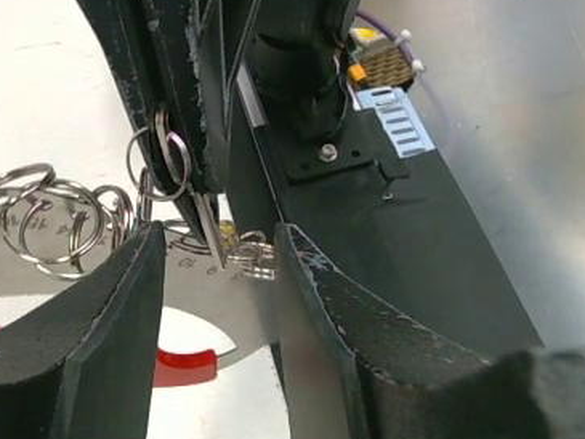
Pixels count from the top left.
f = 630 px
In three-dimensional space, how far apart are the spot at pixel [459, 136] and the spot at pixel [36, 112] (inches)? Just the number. 13.6
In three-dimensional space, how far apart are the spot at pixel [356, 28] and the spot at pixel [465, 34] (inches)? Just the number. 3.7
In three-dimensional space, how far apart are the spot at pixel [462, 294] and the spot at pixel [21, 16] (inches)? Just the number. 18.0
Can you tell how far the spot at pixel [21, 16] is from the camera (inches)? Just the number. 22.0
